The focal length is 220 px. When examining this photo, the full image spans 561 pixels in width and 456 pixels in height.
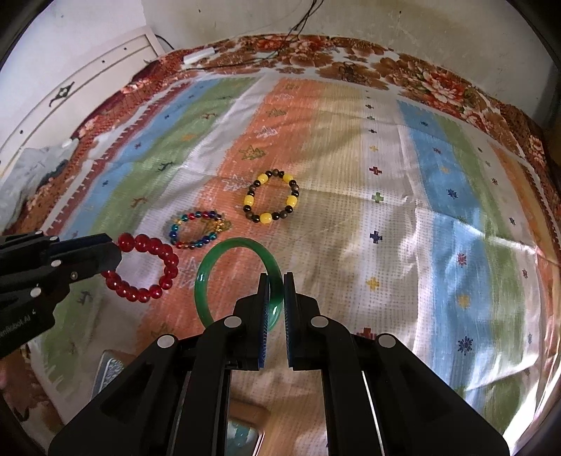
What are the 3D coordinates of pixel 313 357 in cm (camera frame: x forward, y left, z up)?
(6.5, -1.2, -4.4)

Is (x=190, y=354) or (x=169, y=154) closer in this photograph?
(x=190, y=354)

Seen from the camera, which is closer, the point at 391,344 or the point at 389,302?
the point at 391,344

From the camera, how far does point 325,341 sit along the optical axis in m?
0.07

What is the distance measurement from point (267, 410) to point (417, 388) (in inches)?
6.34

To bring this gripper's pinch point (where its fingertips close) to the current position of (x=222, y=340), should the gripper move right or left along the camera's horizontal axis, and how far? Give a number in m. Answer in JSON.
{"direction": "left", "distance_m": 0.021}

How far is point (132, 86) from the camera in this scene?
584 mm

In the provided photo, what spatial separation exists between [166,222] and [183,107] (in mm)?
358

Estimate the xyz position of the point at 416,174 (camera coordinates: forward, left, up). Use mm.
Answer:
(282, -215, 88)

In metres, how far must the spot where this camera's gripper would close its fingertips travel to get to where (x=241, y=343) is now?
0.06

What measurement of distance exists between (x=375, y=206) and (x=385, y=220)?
2.2 cm

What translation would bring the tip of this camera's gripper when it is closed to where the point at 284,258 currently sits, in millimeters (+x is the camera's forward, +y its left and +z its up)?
(98, -4, 6)

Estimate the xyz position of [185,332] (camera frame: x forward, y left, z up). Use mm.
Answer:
(186, 96, -104)

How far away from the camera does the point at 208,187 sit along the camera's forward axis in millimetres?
286

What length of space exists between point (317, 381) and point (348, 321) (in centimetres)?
6.5

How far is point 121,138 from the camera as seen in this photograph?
396 mm

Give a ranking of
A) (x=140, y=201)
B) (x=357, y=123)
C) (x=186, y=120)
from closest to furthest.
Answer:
(x=140, y=201) < (x=357, y=123) < (x=186, y=120)

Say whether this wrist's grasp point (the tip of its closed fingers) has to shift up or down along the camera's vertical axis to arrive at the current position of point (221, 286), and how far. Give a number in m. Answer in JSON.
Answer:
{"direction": "down", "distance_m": 0.022}

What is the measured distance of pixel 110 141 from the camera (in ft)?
1.30

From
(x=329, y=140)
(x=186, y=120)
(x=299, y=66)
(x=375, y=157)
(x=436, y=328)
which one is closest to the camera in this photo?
(x=436, y=328)

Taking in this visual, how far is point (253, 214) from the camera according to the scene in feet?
0.84

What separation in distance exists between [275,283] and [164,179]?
27.4 centimetres

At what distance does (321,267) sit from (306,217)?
0.06 m

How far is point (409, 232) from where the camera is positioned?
0.23 meters

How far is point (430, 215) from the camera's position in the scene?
0.23 metres

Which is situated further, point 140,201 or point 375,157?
point 375,157

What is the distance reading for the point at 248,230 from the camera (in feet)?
0.82
